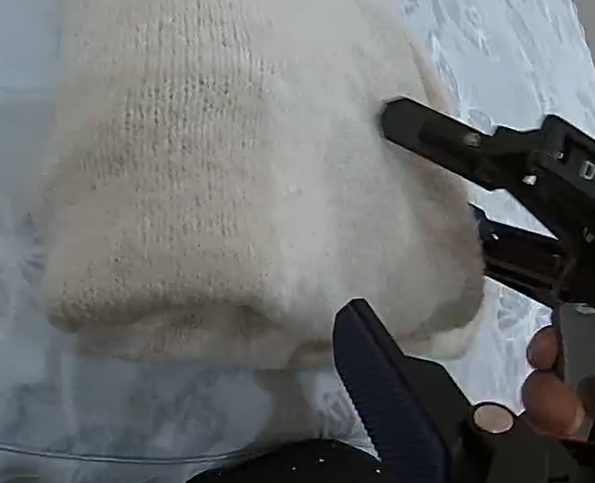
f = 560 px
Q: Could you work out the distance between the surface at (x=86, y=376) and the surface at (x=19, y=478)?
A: About 5.5 cm, straight-line.
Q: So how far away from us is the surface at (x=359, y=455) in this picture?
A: The depth is 27.9 cm.
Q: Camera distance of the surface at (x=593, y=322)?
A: About 20.9 cm from the camera.
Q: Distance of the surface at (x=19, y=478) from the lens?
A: 19.6 cm.
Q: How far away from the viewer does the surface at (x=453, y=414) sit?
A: The camera is 9.1 cm from the surface at (x=453, y=414).
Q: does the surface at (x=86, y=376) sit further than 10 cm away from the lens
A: yes
